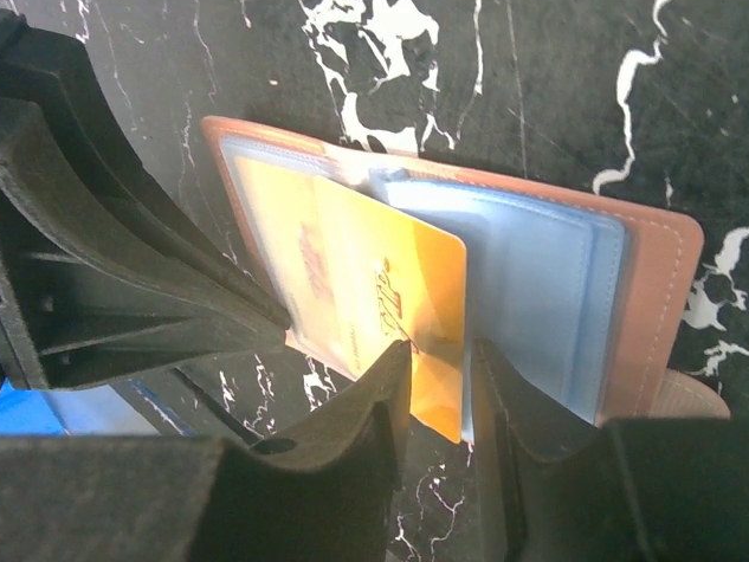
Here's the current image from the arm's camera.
Before grasping the gold credit card near (367, 269), does the gripper need to go left? (Y/N)
Y
What forward advance puts the fingertips level with the gold credit card near (367, 269), in cm? Digits only.
2.6
